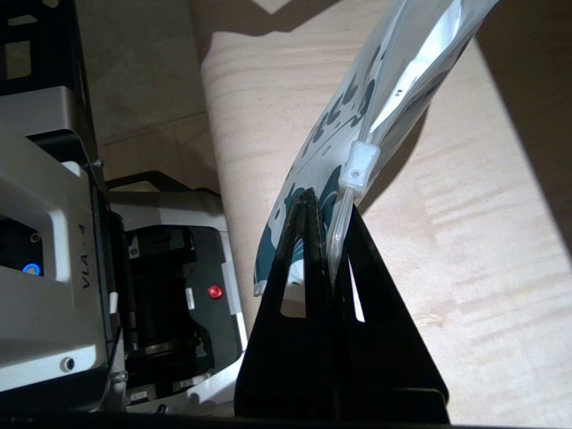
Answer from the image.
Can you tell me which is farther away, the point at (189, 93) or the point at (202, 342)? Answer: The point at (189, 93).
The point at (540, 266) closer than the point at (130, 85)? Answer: Yes.
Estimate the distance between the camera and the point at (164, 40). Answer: 129.3 cm.
